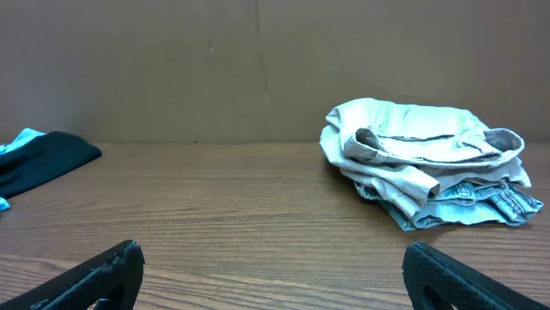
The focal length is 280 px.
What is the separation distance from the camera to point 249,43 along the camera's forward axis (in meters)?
0.54

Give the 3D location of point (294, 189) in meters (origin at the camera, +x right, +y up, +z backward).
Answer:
(0.036, -0.058, -0.464)

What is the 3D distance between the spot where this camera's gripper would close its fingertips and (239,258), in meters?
0.26

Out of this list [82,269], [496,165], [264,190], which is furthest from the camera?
[264,190]

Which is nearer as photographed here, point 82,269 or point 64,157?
point 82,269

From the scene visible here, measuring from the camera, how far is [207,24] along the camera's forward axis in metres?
0.53

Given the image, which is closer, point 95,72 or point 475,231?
point 475,231

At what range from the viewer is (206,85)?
1.958 feet

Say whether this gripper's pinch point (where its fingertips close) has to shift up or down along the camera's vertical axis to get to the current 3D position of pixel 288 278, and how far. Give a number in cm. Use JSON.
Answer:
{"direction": "down", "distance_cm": 10.2}

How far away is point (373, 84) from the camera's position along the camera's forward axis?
546 mm

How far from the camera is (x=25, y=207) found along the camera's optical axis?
472mm

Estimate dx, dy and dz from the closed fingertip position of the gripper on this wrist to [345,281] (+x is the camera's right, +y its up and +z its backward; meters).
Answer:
(0.079, -0.102, -0.203)

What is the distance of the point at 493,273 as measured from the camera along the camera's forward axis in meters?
0.29

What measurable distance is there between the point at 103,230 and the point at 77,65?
424 millimetres

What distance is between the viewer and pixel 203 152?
626 millimetres

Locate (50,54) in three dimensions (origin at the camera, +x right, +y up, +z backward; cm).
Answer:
(-49.7, 22.1, -61.6)

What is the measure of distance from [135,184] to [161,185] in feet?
0.17

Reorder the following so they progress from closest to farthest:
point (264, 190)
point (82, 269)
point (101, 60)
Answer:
point (82, 269) → point (264, 190) → point (101, 60)

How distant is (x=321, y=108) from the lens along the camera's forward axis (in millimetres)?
588

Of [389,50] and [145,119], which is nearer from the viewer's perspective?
[389,50]

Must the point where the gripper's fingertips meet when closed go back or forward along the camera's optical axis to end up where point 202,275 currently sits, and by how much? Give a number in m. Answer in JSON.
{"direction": "forward", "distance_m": 0.223}

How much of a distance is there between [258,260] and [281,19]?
0.41 meters

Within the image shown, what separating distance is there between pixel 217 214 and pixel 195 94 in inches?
12.13

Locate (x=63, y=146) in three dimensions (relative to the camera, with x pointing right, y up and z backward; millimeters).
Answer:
(-500, 17, -660)

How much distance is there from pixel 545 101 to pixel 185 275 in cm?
68.2

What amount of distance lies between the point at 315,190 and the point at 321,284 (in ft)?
0.59

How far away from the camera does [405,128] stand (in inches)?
18.70
